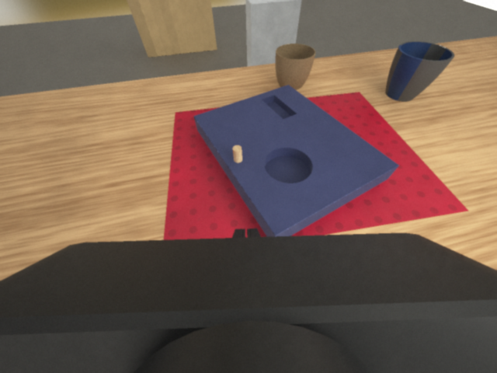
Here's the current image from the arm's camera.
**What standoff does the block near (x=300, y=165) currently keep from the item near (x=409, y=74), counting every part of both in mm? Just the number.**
141

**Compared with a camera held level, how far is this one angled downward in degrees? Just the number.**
54

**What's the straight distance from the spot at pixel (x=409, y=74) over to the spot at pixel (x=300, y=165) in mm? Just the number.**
232

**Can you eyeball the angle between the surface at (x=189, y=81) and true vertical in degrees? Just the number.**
90

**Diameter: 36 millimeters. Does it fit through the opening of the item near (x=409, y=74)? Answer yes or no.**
Yes.

